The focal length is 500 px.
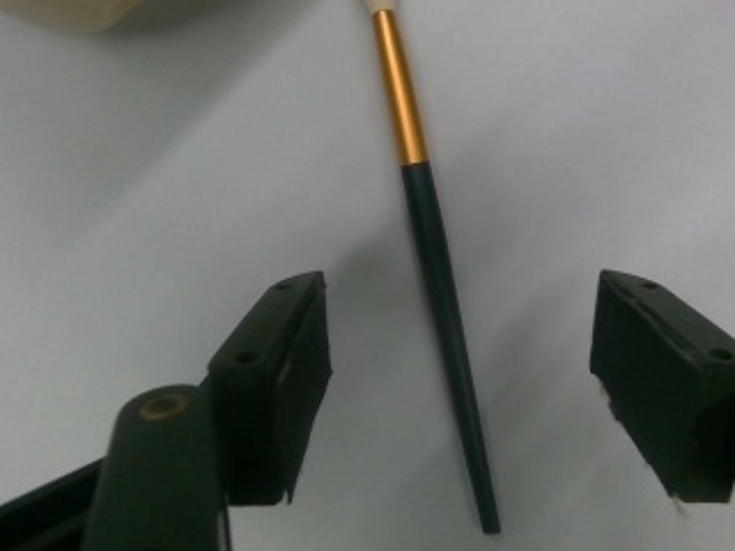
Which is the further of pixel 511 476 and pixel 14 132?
pixel 511 476

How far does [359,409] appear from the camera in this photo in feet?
0.451

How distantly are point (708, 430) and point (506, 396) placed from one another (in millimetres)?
76

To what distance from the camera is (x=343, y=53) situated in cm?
12.2

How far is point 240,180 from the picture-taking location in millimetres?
126

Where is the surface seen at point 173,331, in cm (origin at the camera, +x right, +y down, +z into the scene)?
(-4.9, 1.4, 13.1)

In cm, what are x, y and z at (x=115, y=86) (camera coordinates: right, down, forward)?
(-5.8, -4.4, 12.1)

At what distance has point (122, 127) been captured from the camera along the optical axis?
0.403ft

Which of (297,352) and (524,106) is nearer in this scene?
(297,352)

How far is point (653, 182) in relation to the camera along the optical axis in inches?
5.17

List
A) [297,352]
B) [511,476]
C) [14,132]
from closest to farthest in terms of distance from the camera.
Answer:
1. [297,352]
2. [14,132]
3. [511,476]

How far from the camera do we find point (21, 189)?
124mm

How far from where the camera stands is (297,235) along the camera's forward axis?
0.423 feet

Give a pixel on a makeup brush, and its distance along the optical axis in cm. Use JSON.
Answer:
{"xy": [446, 334], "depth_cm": 13.2}

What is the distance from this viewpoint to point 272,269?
5.12 inches

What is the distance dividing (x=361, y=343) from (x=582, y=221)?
6.9 cm

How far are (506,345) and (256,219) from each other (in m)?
0.075

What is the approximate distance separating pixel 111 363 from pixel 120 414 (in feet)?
0.250
